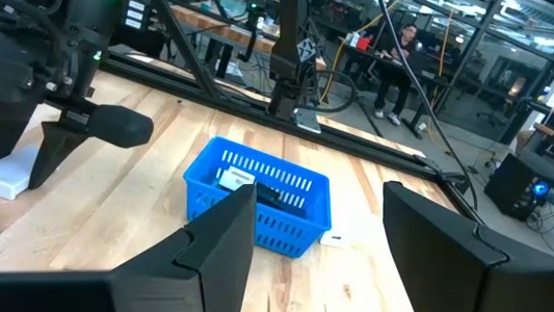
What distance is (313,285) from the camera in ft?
1.117

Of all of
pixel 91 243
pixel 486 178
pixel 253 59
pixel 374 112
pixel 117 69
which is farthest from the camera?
pixel 374 112

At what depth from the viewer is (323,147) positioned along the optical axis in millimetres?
669

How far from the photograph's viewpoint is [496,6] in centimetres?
406.2

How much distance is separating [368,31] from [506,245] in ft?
14.185

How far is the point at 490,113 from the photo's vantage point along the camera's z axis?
4559 mm

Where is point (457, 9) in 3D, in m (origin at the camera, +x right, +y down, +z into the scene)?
(2.353, -1.897, 4.178)

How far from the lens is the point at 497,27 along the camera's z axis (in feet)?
13.855

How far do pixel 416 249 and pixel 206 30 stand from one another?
160.6 centimetres

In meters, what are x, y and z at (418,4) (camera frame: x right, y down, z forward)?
(1.832, -1.957, 4.194)

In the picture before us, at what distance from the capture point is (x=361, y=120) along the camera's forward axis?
11.926 ft

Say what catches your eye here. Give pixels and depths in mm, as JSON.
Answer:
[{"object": "table", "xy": [353, 209], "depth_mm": 499}]

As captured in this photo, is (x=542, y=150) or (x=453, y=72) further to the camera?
(x=453, y=72)

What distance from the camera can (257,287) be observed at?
316 millimetres

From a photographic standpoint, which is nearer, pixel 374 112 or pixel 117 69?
pixel 117 69

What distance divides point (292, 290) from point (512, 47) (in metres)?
5.274

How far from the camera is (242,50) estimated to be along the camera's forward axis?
1.549 m

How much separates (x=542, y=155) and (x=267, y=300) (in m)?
3.918
